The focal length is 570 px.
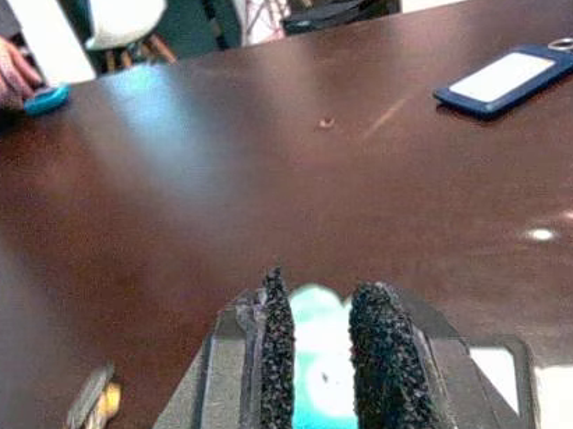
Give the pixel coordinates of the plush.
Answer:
(317,406)

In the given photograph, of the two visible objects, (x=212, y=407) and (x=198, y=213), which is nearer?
(x=212, y=407)

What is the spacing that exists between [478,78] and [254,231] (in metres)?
0.233

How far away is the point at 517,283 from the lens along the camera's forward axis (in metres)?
0.272

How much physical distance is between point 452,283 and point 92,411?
0.644ft

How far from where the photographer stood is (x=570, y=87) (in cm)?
42.5

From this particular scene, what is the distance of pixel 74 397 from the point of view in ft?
1.009

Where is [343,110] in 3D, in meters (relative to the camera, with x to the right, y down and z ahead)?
(0.053, -0.097, 0.536)

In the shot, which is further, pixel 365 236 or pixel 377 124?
pixel 377 124

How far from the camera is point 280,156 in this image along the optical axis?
496 mm

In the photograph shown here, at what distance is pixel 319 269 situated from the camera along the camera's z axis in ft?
1.104

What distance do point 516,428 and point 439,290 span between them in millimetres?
220

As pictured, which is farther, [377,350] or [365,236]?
[365,236]

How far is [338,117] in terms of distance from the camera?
0.525 metres

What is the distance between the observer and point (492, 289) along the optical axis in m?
0.274

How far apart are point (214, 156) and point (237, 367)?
0.480 m

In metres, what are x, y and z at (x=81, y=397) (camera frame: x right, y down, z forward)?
(-0.112, 0.100, 0.302)

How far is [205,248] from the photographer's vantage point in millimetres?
407
